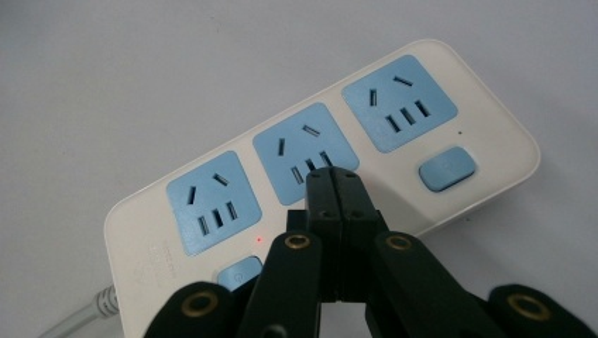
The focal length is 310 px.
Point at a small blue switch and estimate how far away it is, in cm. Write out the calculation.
Location: (449, 166)
Opposite edges: (424, 181), (470, 157)
Span in pixels = sqrt((470 - 424)^2 + (181 - 157)^2) = 52 px
Actual span: about 1.8 cm
Depth = focal length * actual span / span in pixels = 310 * 1.8 / 52 = 10.7 cm
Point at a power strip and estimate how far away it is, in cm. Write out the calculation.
Location: (409, 124)
Opposite edges: (118, 288), (496, 99)
Span in pixels = sqrt((496 - 118)^2 + (288 - 99)^2) = 423 px
Actual span: about 16.2 cm
Depth = focal length * actual span / span in pixels = 310 * 16.2 / 423 = 11.9 cm
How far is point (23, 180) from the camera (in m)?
0.189
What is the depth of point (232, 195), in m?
0.122
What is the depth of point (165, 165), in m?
0.169
